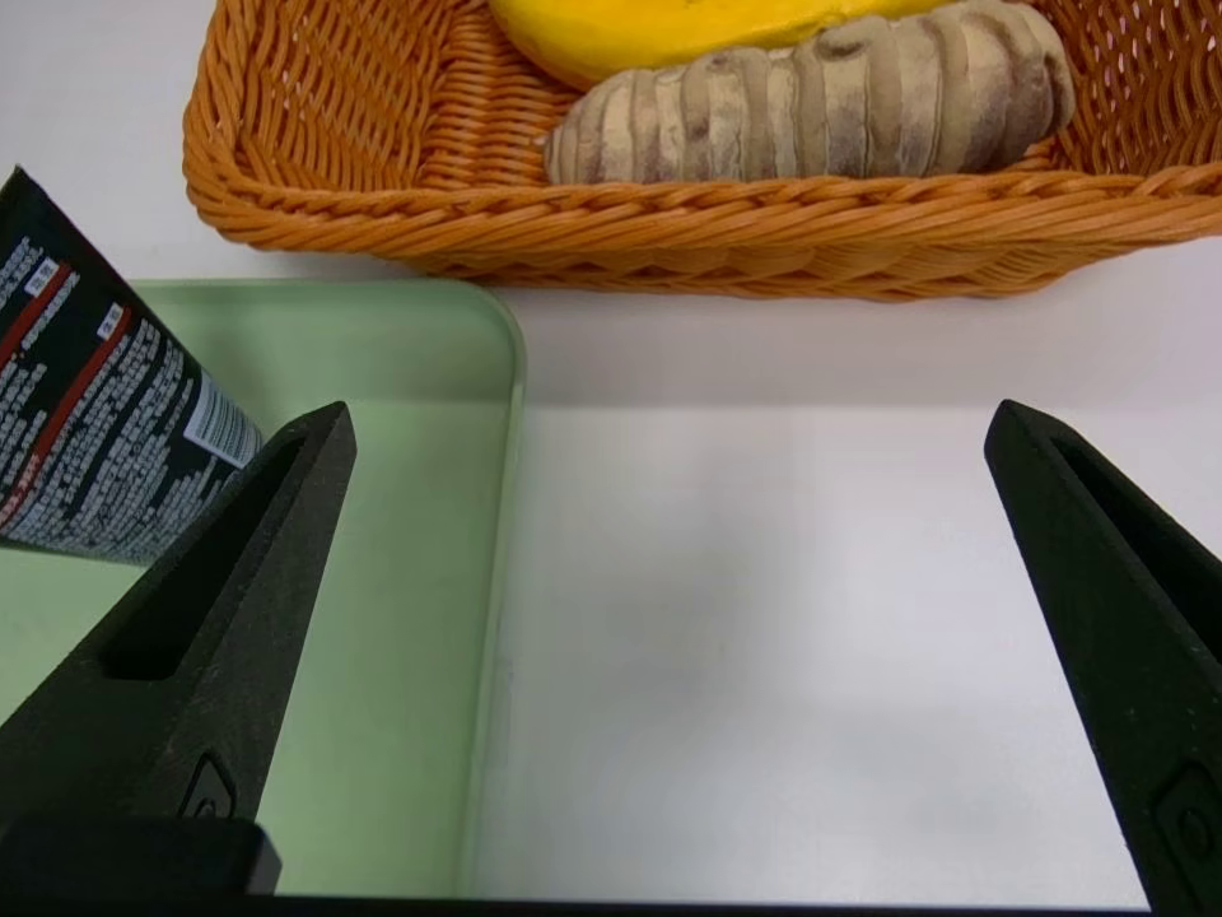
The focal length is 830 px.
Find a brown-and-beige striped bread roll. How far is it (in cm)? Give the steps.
Location: (926, 93)
Opposite edges: (566, 114), (1070, 79)
Apparent span = √((1070 − 566)² + (114 − 79)²) = 505 px
Real span ≈ 13.8 cm
Distance = focal length × real span ÷ apparent span = 830 × 13.8 ÷ 505 = 22.7 cm
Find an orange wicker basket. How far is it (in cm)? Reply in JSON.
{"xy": [371, 106], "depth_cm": 28.9}
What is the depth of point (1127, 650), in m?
0.083
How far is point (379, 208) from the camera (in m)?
0.209
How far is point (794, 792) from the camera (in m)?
0.234
